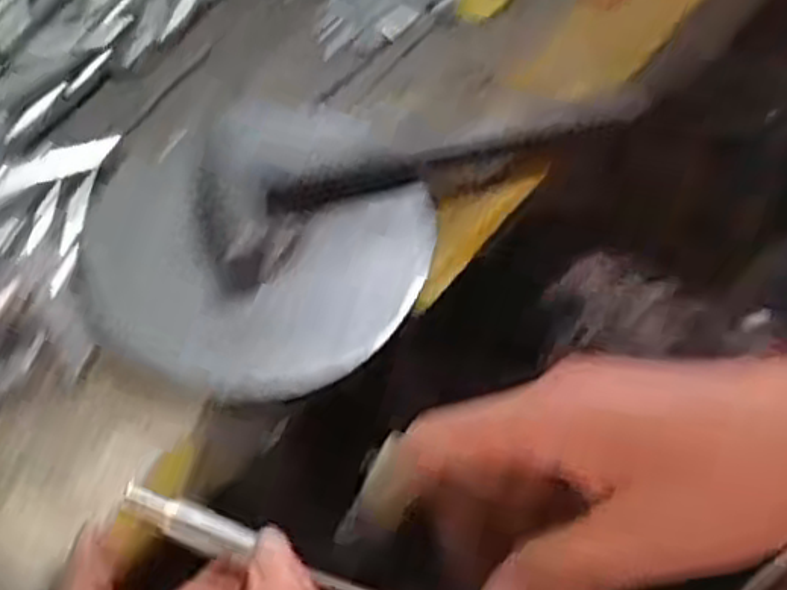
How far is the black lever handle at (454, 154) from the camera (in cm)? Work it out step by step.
Edges: (264, 202), (644, 111)
Real span ≈ 15.0 cm
Span in pixels = √((644 − 264)² + (202 − 111)²) = 391 px
Focal length ≈ 1040 px
Depth = focal length × real span ÷ span in pixels = 1040 × 15.0 ÷ 391 = 39.9 cm
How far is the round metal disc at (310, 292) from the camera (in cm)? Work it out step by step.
Edges: (78, 252), (434, 252)
Real span ≈ 13.4 cm
Span in pixels = 434 − 78 = 356 px
Depth = focal length × real span ÷ span in pixels = 1040 × 13.4 ÷ 356 = 39.1 cm
